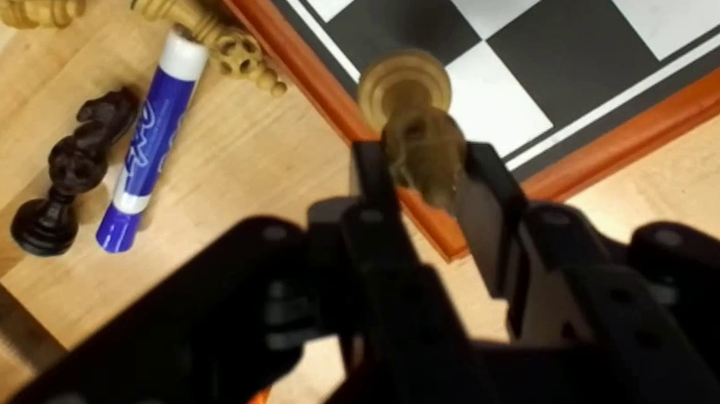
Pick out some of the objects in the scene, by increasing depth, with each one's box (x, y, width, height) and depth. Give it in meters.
- blue and white marker: [96, 29, 113, 224]; 0.265 m
- dark wooden chess piece: [11, 89, 127, 168]; 0.309 m

